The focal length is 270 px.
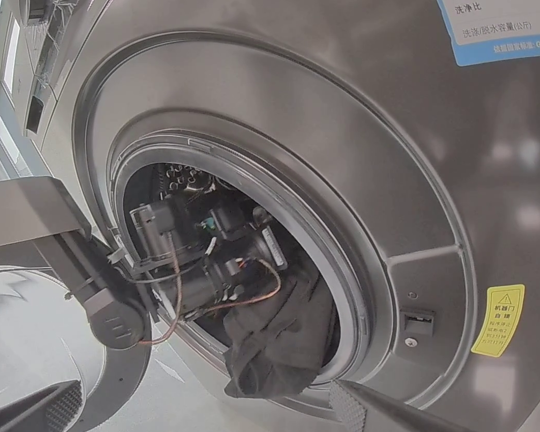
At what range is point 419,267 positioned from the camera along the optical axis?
138mm

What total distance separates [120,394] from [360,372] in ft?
1.361

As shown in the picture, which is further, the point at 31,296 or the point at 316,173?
the point at 31,296

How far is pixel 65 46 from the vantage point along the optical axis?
0.526 feet

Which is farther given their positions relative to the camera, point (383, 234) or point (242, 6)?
point (383, 234)

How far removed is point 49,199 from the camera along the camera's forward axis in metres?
0.192

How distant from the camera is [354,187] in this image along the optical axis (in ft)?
0.451

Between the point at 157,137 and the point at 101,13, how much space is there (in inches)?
3.85

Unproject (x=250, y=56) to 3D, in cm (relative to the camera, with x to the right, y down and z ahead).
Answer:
(-0.6, -7.6, 12.0)

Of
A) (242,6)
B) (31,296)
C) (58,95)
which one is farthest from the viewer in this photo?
(31,296)

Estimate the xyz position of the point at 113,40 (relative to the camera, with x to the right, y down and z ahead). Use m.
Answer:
(-0.096, -0.122, 0.143)

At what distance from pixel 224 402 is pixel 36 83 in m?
0.755

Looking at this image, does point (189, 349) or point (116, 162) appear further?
point (189, 349)

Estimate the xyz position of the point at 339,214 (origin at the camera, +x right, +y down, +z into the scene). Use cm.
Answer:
(3.9, -0.1, 15.4)

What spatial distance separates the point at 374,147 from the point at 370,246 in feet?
0.193

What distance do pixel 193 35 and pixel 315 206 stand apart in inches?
4.49

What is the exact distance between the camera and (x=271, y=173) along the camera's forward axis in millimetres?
160

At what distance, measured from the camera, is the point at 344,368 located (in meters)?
0.220

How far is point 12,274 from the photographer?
0.849ft

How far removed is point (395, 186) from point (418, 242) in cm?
3.2

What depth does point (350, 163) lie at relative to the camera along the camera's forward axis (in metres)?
0.131

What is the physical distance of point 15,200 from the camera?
167 mm

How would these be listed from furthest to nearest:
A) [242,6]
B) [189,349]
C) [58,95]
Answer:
[189,349], [58,95], [242,6]
